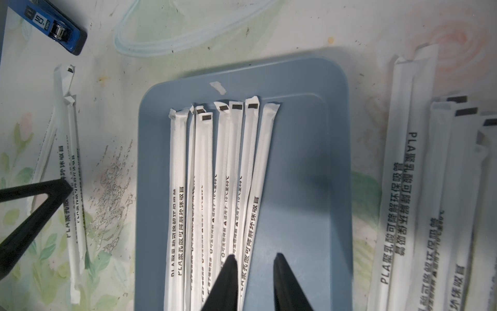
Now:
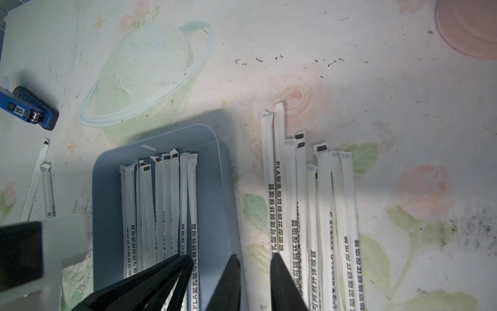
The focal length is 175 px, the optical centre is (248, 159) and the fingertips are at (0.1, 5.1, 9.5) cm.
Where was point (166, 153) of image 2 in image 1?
[235, 101]
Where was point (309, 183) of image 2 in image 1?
[469, 170]
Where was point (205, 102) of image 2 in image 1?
[299, 36]
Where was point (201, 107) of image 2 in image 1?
[292, 43]
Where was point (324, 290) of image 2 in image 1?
out of view
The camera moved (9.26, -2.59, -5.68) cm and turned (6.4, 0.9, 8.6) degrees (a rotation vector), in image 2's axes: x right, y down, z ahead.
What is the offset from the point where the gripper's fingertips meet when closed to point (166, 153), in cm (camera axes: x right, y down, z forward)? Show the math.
In image 1: (235, 101)
Lens distortion: small
Without the rotation = (235, 101) rotated by (-6.4, -0.9, -8.6) degrees = (226, 125)
Shift in x = 226 − 166 = 60 px
Pixels from centre = 226 − 248 = -22 px
Depth = (focal length × move right − pixels from centre × move ahead) / shift = (175 × 9.26 − (-22) × (-5.68)) / 60 = (1620.5 − 124.96) / 60 = 1495.54 / 60 = 24.9 cm
Right of the camera = (x − centre x) × depth / focal length = (166 − 248) × 24.9 / 175 = -11.7 cm
Down from the camera = (y − centre y) × depth / focal length = (153 − 159) × 24.9 / 175 = -0.9 cm
From the fingertips = (right, down, depth) − fingertips = (-11.7, -0.9, 24.9) − (0.1, 5.1, 9.5) = (-11.8, -6.0, 15.4) cm
Between the fingers? no
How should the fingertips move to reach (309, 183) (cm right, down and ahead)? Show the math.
In image 1: (469, 170)
Lens distortion: small
Without the rotation = (469, 170) rotated by (-6.4, -0.9, -8.6) degrees = (463, 157)
Shift in x = 463 − 309 = 154 px
Pixels from centre = 463 − 248 = 215 px
Depth = (focal length × move right − pixels from centre × move ahead) / shift = (175 × 9.26 − 215 × (-5.68)) / 154 = (1620.5 − (-1221.2)) / 154 = 2841.7 / 154 = 18.5 cm
Right of the camera ≈ 6.4 cm
Down from the camera ≈ 2.3 cm
From the fingertips = (right, down, depth) − fingertips = (6.4, 2.3, 18.5) − (0.1, 5.1, 9.5) = (6.3, -2.8, 9.0) cm
Between the fingers? no
